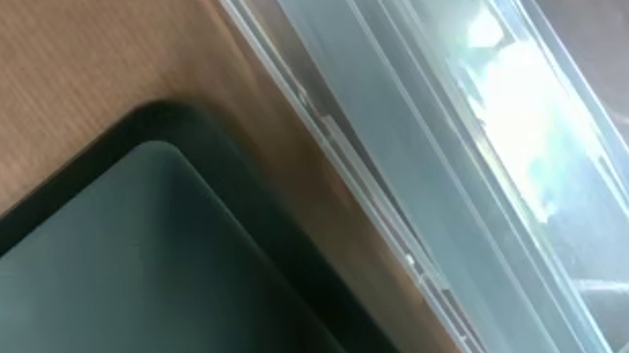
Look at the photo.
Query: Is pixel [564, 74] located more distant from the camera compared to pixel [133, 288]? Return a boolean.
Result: True
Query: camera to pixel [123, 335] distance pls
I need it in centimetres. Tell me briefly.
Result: The range from the camera to pixel [123, 335] is 28.4 cm.
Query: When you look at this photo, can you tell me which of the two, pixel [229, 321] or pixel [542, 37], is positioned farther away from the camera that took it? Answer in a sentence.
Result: Between pixel [229, 321] and pixel [542, 37], the object deeper in the scene is pixel [542, 37].
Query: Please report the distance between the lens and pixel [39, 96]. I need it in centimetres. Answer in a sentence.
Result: As far as I can tell, pixel [39, 96] is 28.9 cm from the camera.
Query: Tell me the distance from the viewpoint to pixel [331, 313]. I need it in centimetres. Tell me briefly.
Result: Along the camera's viewing axis, pixel [331, 313] is 32.2 cm out.
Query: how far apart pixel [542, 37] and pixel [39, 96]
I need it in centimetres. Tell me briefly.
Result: The distance of pixel [542, 37] from pixel [39, 96] is about 26.8 cm.
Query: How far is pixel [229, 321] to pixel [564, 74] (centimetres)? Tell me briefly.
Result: Between pixel [229, 321] and pixel [564, 74], the distance is 23.0 cm.
